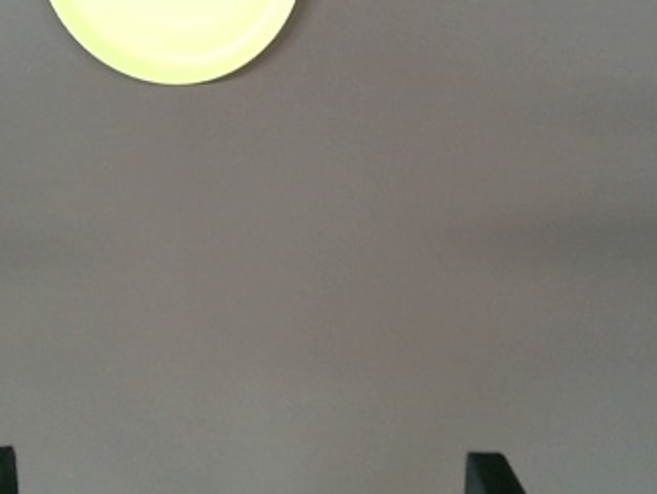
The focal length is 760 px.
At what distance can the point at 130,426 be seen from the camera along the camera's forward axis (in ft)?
2.194

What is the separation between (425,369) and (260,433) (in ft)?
0.506

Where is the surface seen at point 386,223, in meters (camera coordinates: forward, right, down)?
(0.593, 0.044, -0.019)

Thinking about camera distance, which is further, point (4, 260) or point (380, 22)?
point (4, 260)

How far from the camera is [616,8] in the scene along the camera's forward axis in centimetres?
53.0

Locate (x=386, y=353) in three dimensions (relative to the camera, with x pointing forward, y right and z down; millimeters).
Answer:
(636, 47, 86)

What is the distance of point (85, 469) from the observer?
2.257 feet

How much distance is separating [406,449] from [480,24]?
36.0 cm

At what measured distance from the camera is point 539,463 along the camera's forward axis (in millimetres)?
672

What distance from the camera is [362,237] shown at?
598 mm

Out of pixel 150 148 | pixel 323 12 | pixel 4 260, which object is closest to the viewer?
pixel 323 12

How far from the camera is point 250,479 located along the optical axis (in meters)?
0.686

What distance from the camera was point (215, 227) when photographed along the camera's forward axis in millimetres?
598

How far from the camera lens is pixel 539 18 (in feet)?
1.751

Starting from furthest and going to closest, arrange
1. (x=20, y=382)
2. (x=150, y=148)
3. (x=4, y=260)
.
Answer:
(x=20, y=382), (x=4, y=260), (x=150, y=148)

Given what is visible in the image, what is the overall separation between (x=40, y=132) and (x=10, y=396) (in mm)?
242

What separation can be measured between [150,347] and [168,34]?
26.0 cm

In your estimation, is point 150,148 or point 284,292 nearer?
point 150,148

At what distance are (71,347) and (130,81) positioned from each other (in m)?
0.235

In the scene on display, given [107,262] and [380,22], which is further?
[107,262]

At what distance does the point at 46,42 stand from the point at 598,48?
402mm

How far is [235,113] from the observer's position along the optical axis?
56.4 cm

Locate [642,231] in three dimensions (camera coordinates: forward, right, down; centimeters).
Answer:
(59.1, 24.0, -1.3)
